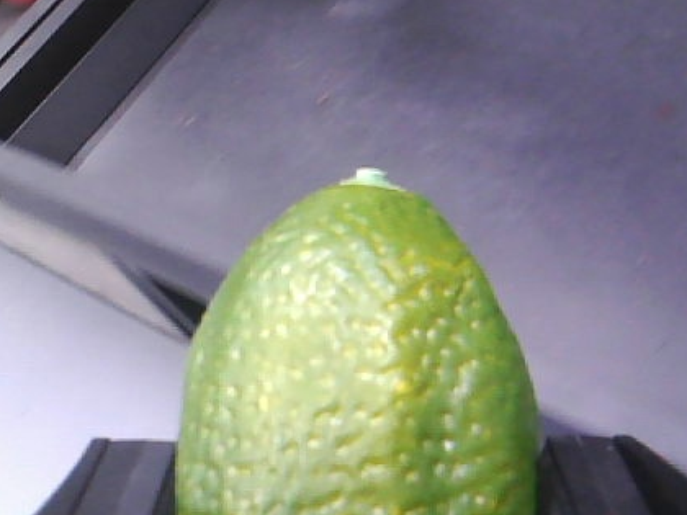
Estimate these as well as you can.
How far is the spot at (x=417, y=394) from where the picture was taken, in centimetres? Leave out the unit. 10.8
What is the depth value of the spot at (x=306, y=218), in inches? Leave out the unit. 5.1
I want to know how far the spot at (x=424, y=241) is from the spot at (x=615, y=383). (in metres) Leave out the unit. 0.405
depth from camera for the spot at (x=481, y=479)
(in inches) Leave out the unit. 4.3
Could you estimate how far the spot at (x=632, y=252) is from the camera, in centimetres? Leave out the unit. 54.1
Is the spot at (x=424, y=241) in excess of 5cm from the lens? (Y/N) Y.
